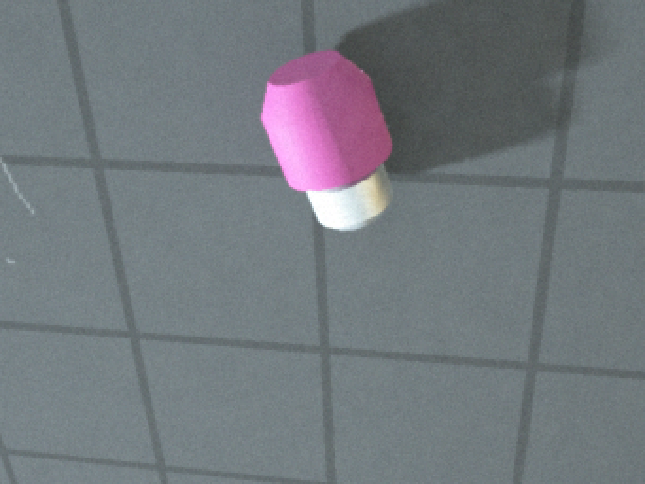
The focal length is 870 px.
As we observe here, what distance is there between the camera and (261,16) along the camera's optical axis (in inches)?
7.36

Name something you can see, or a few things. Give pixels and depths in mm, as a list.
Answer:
- plug (330, 137): 174 mm

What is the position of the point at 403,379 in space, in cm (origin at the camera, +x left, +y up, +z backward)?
(-2.2, -3.8, -23.8)

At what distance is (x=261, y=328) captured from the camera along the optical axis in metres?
0.236

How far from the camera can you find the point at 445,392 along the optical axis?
0.782 ft

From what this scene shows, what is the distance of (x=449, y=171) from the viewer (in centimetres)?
20.0

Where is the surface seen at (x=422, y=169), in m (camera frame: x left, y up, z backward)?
(-0.023, 0.017, -0.201)

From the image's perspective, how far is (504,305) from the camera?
21.9cm

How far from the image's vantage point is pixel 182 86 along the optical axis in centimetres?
19.9

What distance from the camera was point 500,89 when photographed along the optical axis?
0.616 feet

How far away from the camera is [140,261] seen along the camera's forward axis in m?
0.230
